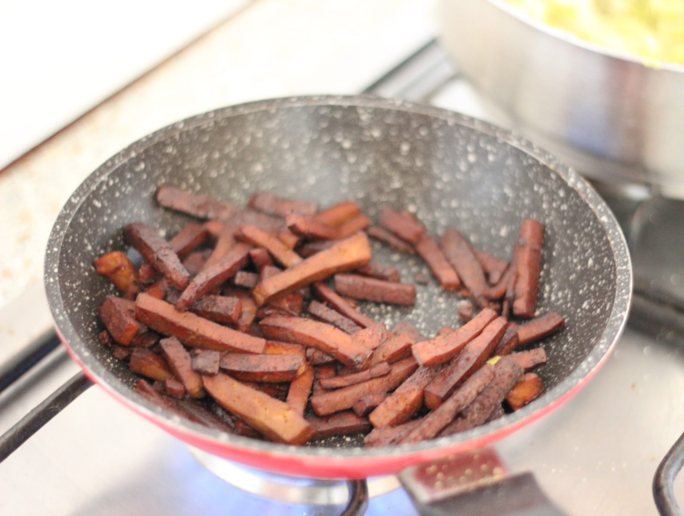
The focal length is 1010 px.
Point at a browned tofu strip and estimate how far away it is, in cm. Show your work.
Pixel: (193, 328)
Edge pixels: (135, 307), (262, 351)
Size in pixels = √((262 − 135)² + (351 − 307)²) = 134 px
Real size ≈ 5.4 cm
Depth = focal length × real size / size in pixels = 1010 × 5.4 / 134 = 40.7 cm
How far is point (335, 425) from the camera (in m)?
0.393
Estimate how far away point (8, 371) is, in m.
0.426
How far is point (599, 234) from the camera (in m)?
0.414
